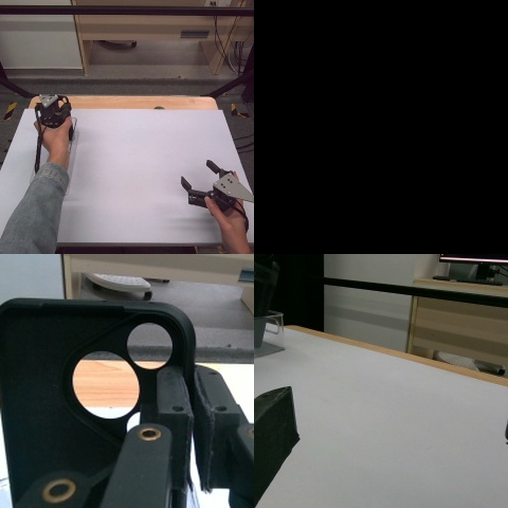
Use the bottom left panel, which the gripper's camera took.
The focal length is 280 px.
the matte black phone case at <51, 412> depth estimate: 0.13 metres
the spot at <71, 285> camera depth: 1.28 metres
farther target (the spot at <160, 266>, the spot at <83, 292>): The spot at <83, 292>
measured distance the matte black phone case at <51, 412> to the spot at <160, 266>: 1.26 metres
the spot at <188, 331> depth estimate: 0.11 metres
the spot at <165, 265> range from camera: 1.25 metres
